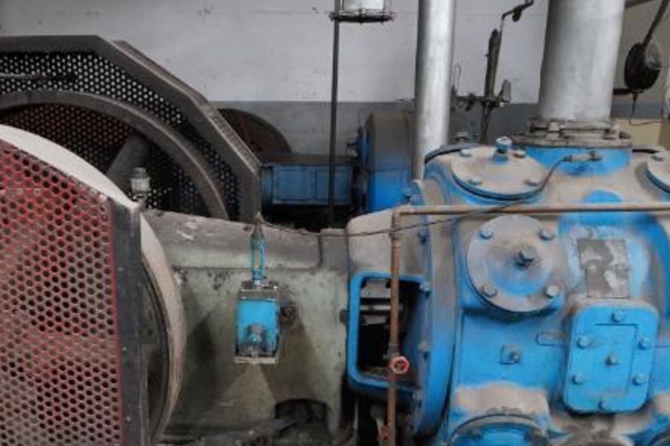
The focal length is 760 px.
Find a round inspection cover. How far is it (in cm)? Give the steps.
Position in the image: (516, 263)
Edges: (483, 223), (551, 306)
Size in pixels = sqrt((551 - 483)^2 + (306 - 223)^2) = 107 px
Actual size ≈ 23.3 cm
Distance = focal length * actual size / size in pixels = 760 * 23.3 / 107 = 165.5 cm
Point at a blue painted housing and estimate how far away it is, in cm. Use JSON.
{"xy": [590, 314], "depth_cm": 163.8}
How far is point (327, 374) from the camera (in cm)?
188.7
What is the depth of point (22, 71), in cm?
224.9
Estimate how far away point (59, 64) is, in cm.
225.3
